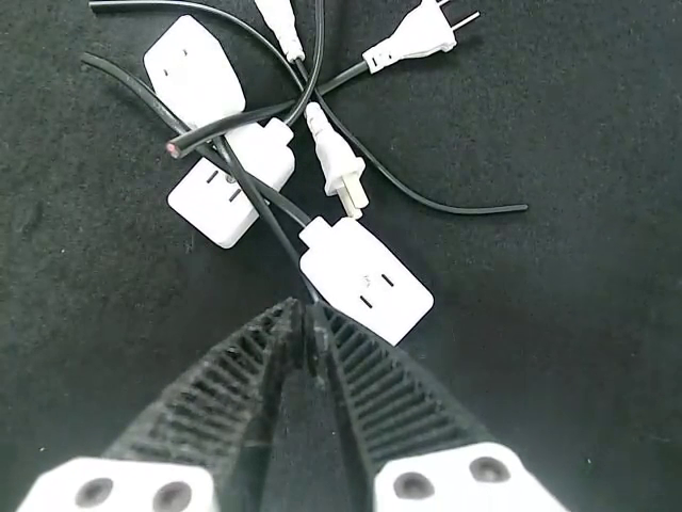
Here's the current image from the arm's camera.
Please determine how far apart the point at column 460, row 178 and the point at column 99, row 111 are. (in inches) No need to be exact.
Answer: 6
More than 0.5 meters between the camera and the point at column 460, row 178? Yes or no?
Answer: No.
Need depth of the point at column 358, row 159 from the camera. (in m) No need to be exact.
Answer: 0.19
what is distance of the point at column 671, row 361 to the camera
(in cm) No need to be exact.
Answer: 20
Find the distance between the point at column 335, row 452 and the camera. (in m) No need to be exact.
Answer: 0.19
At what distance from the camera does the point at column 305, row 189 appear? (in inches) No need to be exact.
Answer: 8
